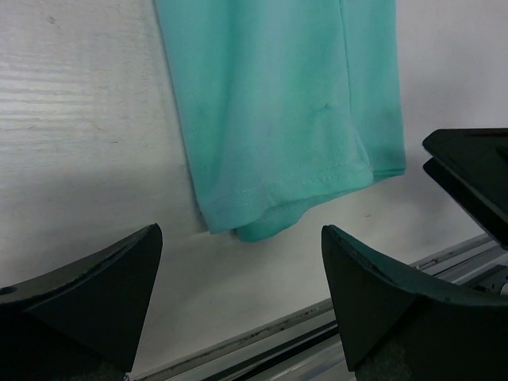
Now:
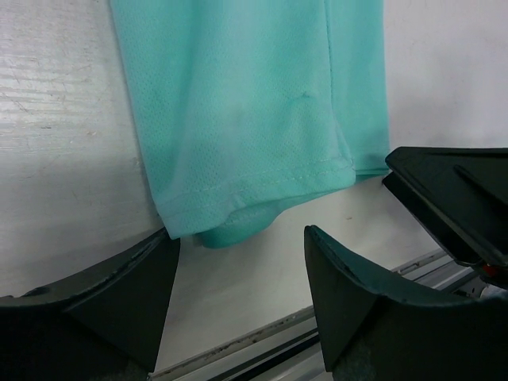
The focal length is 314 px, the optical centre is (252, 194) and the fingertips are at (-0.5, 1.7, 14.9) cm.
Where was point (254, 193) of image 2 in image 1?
[284, 193]
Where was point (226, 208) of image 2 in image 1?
[261, 206]
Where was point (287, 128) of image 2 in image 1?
[312, 137]
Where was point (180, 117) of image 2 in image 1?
[220, 129]
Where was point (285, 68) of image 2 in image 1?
[308, 84]
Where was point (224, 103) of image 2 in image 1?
[257, 117]
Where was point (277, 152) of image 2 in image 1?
[303, 157]
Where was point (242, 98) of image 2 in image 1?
[272, 111]
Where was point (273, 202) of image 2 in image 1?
[300, 201]
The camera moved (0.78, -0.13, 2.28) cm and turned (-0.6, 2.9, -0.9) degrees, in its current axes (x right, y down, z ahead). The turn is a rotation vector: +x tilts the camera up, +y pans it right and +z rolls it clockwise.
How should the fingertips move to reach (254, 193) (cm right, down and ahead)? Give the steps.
Match in image 1: (284, 193)
Lens distortion: small
With the camera's turn undone = (284, 193) rotated by (0.6, -2.9, 0.9) degrees = (268, 190)
Disparity in x = 268 - 254 = 14 px
Pixels from centre = 268 - 252 = 16 px
Depth = (focal length · move right - pixels from centre · move ahead) / disparity = (314 · 0.78 - 16 · 2.28) / 14 = (244.92 - 36.48) / 14 = 208.44 / 14 = 14.9 cm
Right of the camera = (x - centre x) · depth / focal length = (254 - 252) · 14.9 / 314 = 0.1 cm
Down from the camera = (y - centre y) · depth / focal length = (193 - 194) · 14.9 / 314 = 0.0 cm
From the fingertips = (right, down, depth) - fingertips = (0.1, 0.0, 14.9) - (-0.5, 1.7, 14.9) = (0.6, -1.7, 0.0) cm
Would the fingertips close on that exact spot? maybe
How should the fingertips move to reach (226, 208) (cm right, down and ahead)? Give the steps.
Match in image 1: (261, 206)
Lens distortion: small
With the camera's turn undone = (261, 206) rotated by (0.6, -2.9, 0.9) degrees = (245, 203)
Disparity in x = 245 - 226 = 19 px
Pixels from centre = 245 - 252 = -7 px
Depth = (focal length · move right - pixels from centre · move ahead) / disparity = (314 · 0.78 - (-7) · 2.28) / 19 = (244.92 - (-15.96)) / 19 = 260.88 / 19 = 13.7 cm
Right of the camera = (x - centre x) · depth / focal length = (226 - 252) · 13.7 / 314 = -1.1 cm
Down from the camera = (y - centre y) · depth / focal length = (208 - 194) · 13.7 / 314 = 0.6 cm
From the fingertips = (right, down, depth) - fingertips = (-1.1, 0.6, 13.7) - (-0.5, 1.7, 14.9) = (-0.6, -1.1, -1.2) cm
Would the fingertips close on that exact spot? maybe
